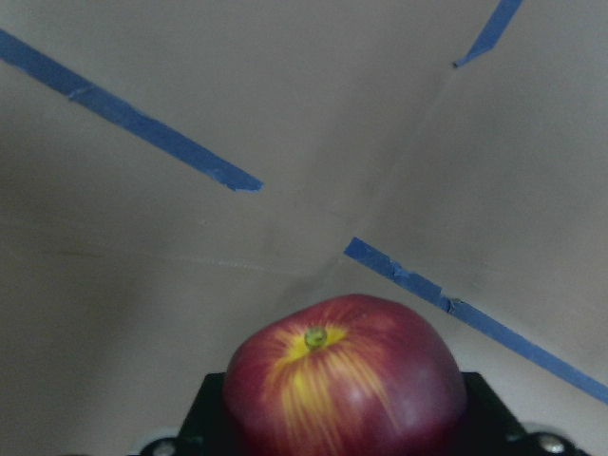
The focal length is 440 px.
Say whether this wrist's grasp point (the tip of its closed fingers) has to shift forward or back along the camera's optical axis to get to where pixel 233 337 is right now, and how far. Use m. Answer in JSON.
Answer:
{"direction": "forward", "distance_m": 0.050}

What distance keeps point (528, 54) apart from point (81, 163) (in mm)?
213

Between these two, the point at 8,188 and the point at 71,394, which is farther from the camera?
the point at 71,394

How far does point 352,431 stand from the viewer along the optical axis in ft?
0.400

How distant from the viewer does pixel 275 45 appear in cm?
18.8

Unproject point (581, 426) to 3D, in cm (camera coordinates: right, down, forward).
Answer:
(17.3, 12.3, 27.5)

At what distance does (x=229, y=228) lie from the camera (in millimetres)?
199

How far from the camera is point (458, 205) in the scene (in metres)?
0.223

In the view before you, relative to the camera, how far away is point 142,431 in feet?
0.685

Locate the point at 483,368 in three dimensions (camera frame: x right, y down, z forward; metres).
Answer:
(0.099, 0.078, 0.248)

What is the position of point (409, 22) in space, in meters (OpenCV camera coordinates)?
(0.047, -0.094, 0.199)

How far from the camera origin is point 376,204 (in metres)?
0.213

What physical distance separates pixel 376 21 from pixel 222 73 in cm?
7.2

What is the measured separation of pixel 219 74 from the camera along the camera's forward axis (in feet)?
0.609

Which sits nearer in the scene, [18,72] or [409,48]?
[18,72]

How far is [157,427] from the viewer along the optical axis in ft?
0.688

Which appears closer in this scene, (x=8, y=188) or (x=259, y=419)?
(x=259, y=419)

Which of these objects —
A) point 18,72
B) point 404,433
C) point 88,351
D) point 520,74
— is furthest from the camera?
point 520,74

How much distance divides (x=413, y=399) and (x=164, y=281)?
0.120 metres

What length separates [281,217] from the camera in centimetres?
20.4

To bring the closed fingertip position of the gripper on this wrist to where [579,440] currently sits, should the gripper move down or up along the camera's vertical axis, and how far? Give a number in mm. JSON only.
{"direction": "down", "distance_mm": 76}

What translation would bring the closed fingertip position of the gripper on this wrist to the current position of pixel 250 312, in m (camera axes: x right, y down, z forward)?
(-0.039, -0.018, 0.049)

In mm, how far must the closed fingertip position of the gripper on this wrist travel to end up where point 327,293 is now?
62

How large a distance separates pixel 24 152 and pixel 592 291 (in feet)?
0.973

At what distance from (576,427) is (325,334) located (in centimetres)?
22.6

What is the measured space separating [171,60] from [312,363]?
132 mm

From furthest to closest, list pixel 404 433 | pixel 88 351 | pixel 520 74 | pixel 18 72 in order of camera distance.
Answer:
1. pixel 520 74
2. pixel 88 351
3. pixel 18 72
4. pixel 404 433
